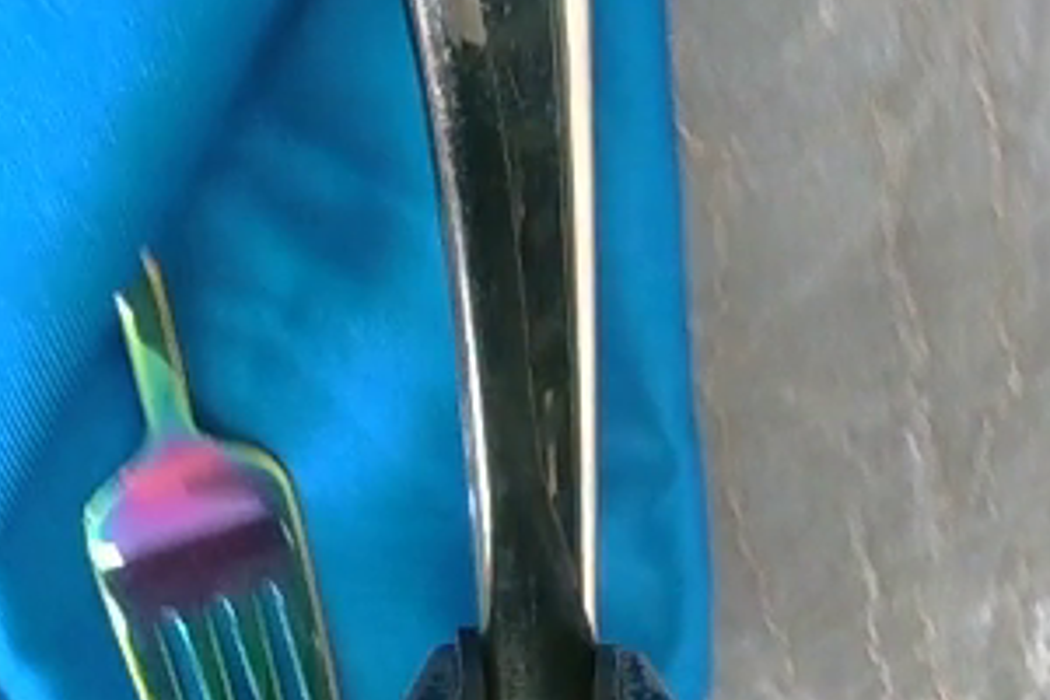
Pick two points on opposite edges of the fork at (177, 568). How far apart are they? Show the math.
Physical size ≈ 2.4 cm
Endpoints: (104, 593), (303, 526)
Size in pixels = √((303 - 104)² + (593 - 526)²) = 210 px
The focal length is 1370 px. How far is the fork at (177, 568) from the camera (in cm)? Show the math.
Distance from the camera = focal length · physical size / size in pixels = 1370 · 2.4 / 210 = 15.7 cm
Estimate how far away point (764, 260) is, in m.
0.179
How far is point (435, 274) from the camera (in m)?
0.147
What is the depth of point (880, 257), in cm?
18.5
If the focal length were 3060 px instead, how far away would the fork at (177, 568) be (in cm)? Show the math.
Distance from the camera = focal length · physical size / size in pixels = 3060 · 2.4 / 210 = 35.0 cm
